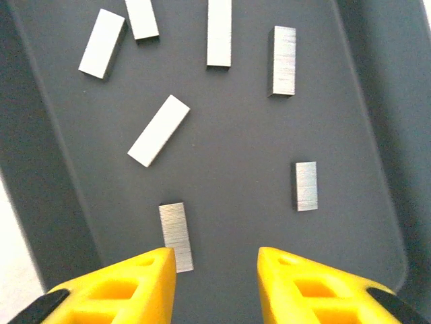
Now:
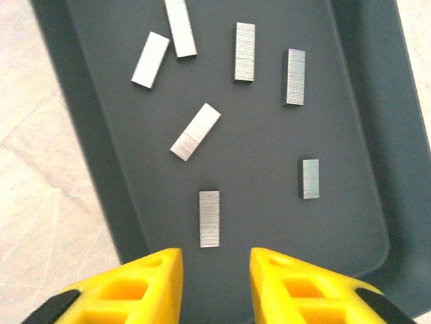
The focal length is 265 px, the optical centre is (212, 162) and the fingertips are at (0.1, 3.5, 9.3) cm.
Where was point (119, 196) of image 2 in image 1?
[67, 209]
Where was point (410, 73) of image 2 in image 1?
out of view
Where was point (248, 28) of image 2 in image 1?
[221, 0]
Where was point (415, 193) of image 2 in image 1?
out of view
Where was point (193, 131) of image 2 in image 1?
[156, 130]
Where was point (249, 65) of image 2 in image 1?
[225, 46]
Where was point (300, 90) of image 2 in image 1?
[290, 76]
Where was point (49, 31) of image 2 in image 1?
out of view
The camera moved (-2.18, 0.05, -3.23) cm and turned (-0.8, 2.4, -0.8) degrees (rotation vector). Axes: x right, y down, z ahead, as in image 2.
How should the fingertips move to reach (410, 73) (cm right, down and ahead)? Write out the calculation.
Same point in image 1: out of view, so can't triangulate
Depth ≈ 14.9 cm
Right of the camera ≈ 11.3 cm
Down from the camera ≈ -5.1 cm
Offset = (right, down, depth) - fingertips = (11.3, -5.1, 14.9) - (0.1, 3.5, 9.3) = (11.2, -8.6, 5.6) cm
Between the fingers? no
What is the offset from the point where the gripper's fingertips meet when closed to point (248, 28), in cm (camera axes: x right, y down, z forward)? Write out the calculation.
Same point in image 1: (221, 0)
Lens distortion: small
Corrected for the turn = (221, 0) rotated by (0.8, -2.4, 0.8) degrees = (212, -5)
Parallax in x = 212 - 248 = -36 px
Pixels from centre = 212 - 212 = 0 px
Depth = (focal length · move right - pixels from centre · move ahead) / parallax = (265 · (-2.18) - 0 · (-3.23)) / (-36) = (-577.7 - 0) / (-36) = -577.7 / (-36) = 16.0 cm
Right of the camera = (x - centre x) · depth / focal length = (248 - 212) · 16.0 / 265 = 2.2 cm
Down from the camera = (y - centre y) · depth / focal length = (28 - 162) · 16.0 / 265 = -8.1 cm
Offset = (right, down, depth) - fingertips = (2.2, -8.1, 16.0) - (0.1, 3.5, 9.3) = (2.1, -11.6, 6.7) cm
Between the fingers? no
